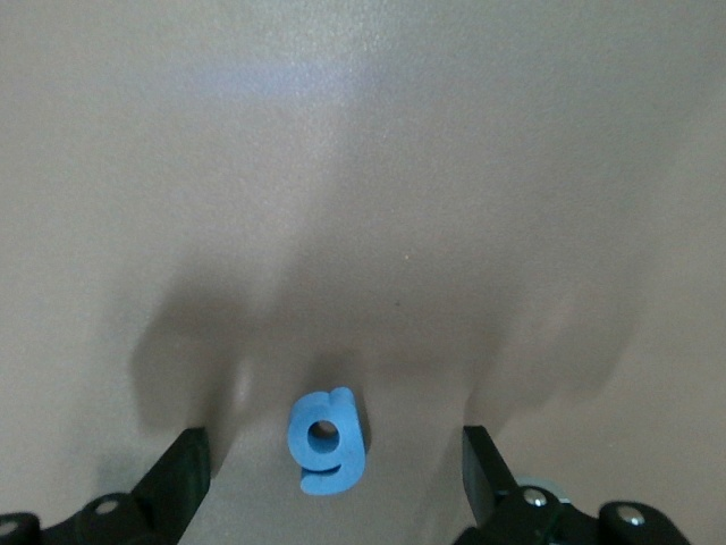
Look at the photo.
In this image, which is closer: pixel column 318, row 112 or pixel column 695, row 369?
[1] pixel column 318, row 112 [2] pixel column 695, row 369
[1] pixel column 318, row 112

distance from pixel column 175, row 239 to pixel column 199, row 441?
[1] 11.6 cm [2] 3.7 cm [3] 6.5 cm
[3] 6.5 cm

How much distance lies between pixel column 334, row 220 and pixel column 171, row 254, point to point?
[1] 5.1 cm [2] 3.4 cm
[1] 5.1 cm

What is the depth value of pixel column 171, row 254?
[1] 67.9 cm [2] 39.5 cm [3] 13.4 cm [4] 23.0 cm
[3] 13.4 cm

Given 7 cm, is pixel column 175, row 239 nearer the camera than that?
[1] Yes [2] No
[2] No

